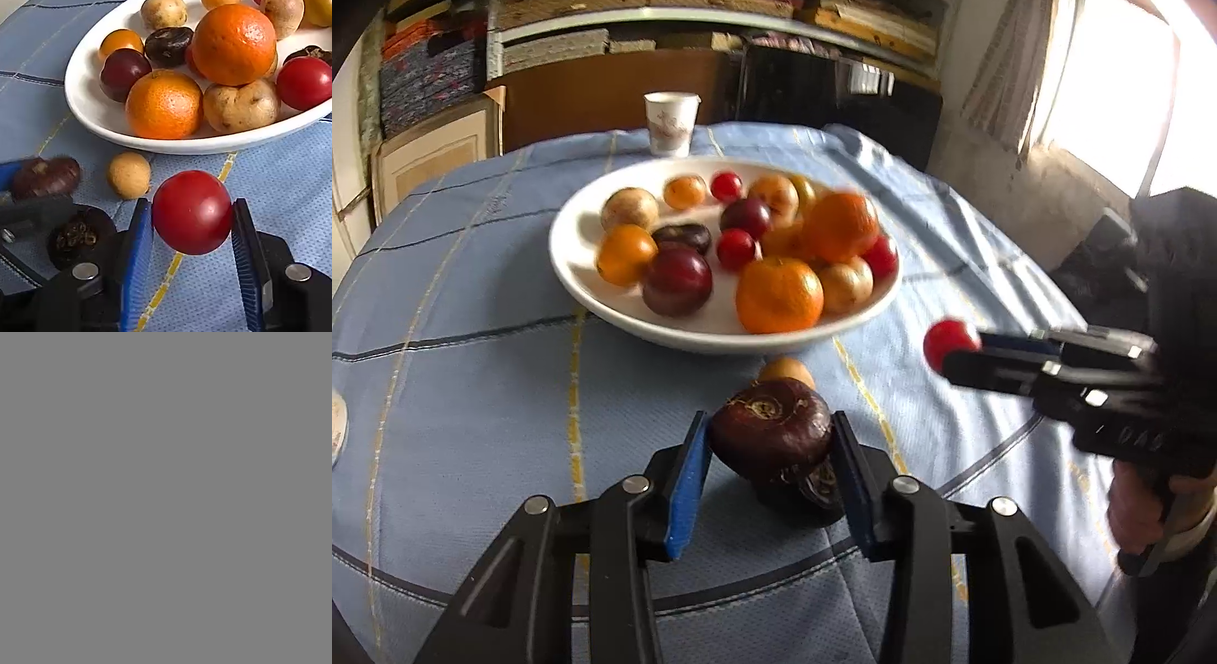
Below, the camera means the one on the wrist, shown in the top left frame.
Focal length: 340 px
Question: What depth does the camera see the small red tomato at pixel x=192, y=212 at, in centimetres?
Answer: 11.6 centimetres

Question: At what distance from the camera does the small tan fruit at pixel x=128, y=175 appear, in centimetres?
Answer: 19.2 centimetres

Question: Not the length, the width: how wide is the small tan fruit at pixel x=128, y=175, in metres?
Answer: 0.027 metres

